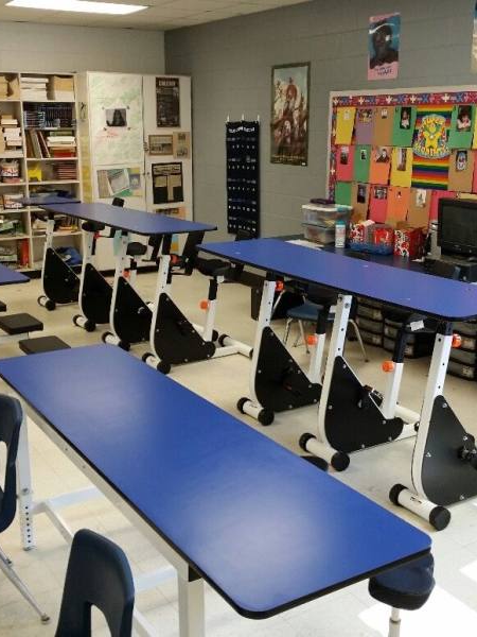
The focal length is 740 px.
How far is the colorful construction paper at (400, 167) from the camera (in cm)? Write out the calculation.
Edges: (403, 147), (400, 187)
Actual span ≈ 33.9 cm
Span in pixels = √((403 − 400)² + (187 − 147)²) = 40 px
Depth = focal length × actual span ÷ span in pixels = 740 × 33.9 ÷ 40 = 627.1 cm
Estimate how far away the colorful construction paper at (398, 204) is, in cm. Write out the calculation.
Edges: (400, 187), (397, 225)
Actual span ≈ 33.4 cm
Span in pixels = √((400 − 397)² + (225 − 187)²) = 38 px
Depth = focal length × actual span ÷ span in pixels = 740 × 33.4 ÷ 38 = 650.4 cm
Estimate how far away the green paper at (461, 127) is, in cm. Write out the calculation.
Edges: (462, 105), (460, 149)
Actual span ≈ 33.9 cm
Span in pixels = √((462 − 460)² + (149 − 105)²) = 44 px
Depth = focal length × actual span ÷ span in pixels = 740 × 33.9 ÷ 44 = 570.1 cm
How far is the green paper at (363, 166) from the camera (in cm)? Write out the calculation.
Edges: (363, 145), (360, 183)
Actual span ≈ 34.0 cm
Span in pixels = √((363 − 360)² + (183 − 145)²) = 38 px
Depth = focal length × actual span ÷ span in pixels = 740 × 34.0 ÷ 38 = 662.1 cm
